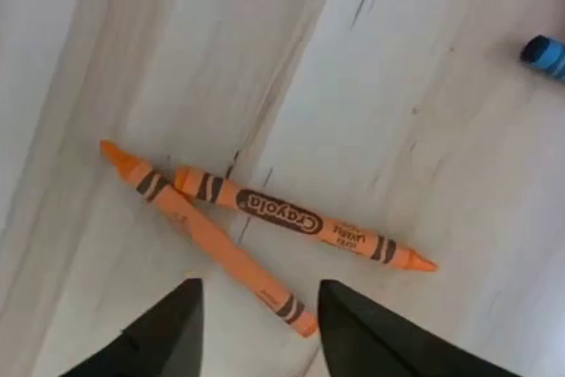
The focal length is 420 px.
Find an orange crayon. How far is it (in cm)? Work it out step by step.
Position in the image: (198, 183)
Opposite edges: (177, 176), (435, 266)
Span in the image = √((435 - 177)² + (266 - 176)²) = 273 px
True span ≈ 9.1 cm
Depth = focal length · true span / span in the image = 420 · 9.1 / 273 = 14.0 cm
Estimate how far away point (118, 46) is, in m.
0.131
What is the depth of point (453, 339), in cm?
15.0
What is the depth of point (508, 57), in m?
0.138
